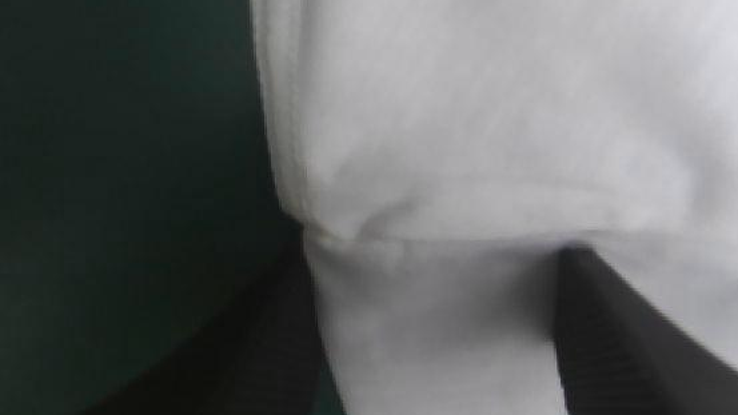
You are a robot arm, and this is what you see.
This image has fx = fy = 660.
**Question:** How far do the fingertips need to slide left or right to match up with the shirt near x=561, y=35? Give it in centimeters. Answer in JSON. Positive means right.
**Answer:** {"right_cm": 2.0}

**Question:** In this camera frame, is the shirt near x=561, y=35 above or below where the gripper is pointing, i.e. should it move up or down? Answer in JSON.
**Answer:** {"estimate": "up"}

